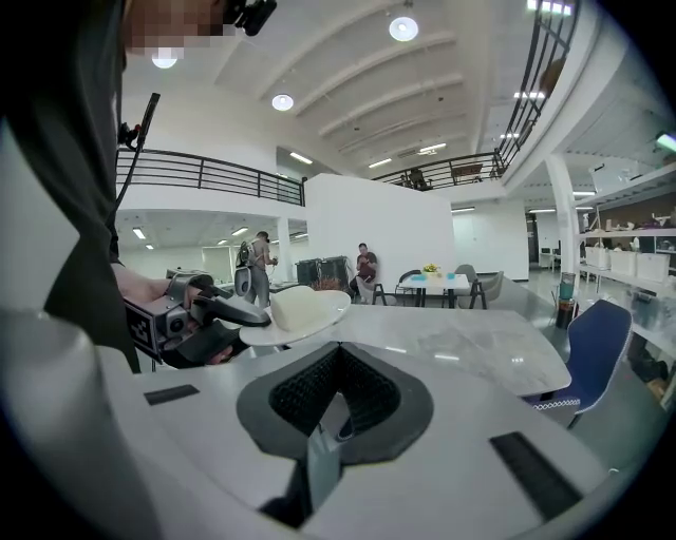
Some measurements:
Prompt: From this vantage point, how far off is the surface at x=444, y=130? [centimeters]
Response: ~468.5 centimeters

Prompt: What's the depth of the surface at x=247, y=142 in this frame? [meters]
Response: ~3.508 meters

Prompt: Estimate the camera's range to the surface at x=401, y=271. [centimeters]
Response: ~340.6 centimeters

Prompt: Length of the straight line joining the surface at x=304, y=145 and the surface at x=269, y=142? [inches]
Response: ~61.3 inches

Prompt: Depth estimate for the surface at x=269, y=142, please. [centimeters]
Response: ~407.1 centimeters

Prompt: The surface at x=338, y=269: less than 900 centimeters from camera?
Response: Yes

